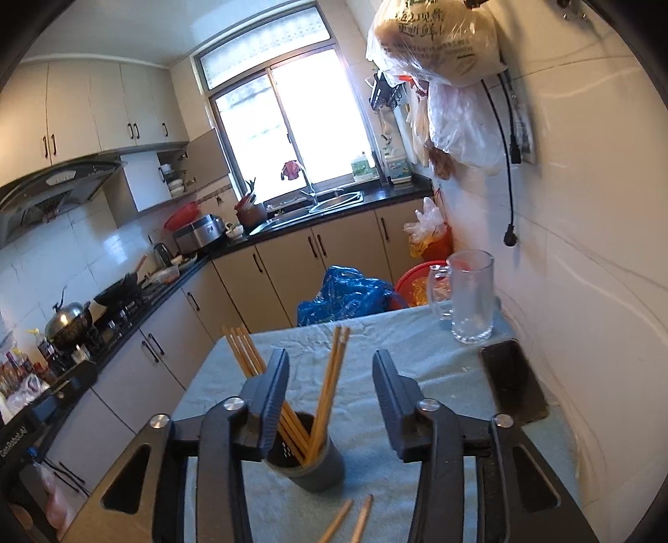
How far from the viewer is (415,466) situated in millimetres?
257

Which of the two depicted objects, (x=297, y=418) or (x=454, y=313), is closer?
(x=297, y=418)

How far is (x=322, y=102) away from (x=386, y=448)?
2.065 metres

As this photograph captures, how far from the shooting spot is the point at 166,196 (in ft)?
4.920

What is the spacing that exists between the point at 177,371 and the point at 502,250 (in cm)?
146.6

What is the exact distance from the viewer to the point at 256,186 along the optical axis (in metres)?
1.909

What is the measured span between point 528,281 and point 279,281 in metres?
1.371

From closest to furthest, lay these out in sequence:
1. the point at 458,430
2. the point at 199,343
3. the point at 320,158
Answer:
the point at 458,430
the point at 199,343
the point at 320,158

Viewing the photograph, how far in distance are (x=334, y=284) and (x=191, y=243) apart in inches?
43.96

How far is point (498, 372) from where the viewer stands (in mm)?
321

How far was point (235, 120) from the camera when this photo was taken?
1.693m

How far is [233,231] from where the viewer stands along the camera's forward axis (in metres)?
1.642

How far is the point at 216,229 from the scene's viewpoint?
1.628 meters

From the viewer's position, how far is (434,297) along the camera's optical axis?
43.5 centimetres

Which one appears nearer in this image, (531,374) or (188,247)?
(531,374)

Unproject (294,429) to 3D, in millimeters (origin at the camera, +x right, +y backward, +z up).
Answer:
(-42, -269, -167)

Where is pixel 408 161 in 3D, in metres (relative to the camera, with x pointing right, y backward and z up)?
(0.526, -1.489, 0.842)

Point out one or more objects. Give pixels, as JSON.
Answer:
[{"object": "glass mug", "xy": [470, 295]}]
